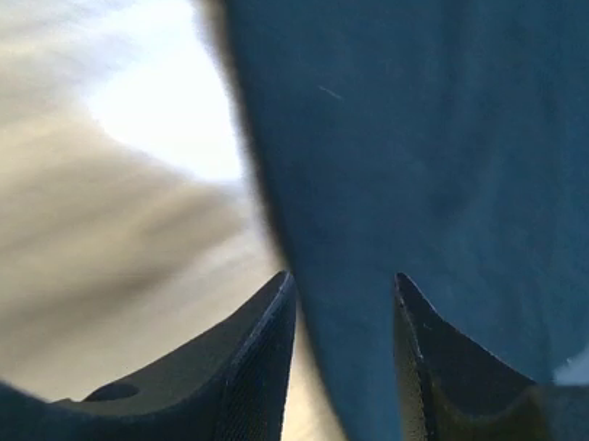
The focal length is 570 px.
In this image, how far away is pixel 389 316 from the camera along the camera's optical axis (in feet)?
0.720

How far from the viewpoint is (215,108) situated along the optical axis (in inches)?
6.16

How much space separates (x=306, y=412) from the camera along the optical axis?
0.698 ft

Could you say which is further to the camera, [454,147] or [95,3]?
[454,147]

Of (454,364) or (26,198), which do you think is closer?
(454,364)

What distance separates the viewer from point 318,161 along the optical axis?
17.7cm

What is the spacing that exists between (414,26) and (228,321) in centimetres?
11.9

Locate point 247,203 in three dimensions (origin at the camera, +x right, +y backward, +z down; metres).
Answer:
(-0.014, -0.171, -0.005)

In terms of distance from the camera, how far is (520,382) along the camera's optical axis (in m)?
0.077

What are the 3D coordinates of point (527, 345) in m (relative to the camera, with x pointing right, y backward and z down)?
(0.123, -0.288, 0.066)

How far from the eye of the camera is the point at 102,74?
13.9 cm

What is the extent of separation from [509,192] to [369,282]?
0.262 ft

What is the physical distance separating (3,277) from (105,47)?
0.192 feet

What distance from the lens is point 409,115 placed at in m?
0.192

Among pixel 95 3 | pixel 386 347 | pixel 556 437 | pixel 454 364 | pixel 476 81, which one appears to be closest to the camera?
pixel 556 437

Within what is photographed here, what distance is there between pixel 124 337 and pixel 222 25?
8.8cm

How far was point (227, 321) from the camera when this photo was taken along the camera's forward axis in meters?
0.112

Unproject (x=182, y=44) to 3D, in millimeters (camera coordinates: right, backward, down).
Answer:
(-28, -146, -44)

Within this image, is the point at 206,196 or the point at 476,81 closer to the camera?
the point at 206,196

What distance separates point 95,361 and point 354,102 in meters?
0.106

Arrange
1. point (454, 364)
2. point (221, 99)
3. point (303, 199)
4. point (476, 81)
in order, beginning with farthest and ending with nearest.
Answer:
point (476, 81) > point (303, 199) > point (221, 99) > point (454, 364)

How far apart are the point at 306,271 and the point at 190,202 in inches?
1.90

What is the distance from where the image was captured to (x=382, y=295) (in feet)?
0.699
